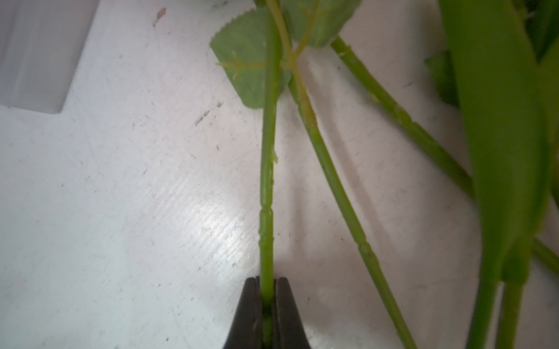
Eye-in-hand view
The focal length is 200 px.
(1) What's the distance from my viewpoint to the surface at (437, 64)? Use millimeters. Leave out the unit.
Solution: 82
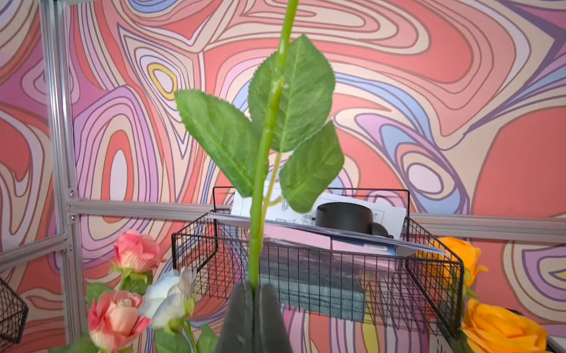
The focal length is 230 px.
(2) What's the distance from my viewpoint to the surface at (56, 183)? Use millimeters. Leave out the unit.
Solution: 526
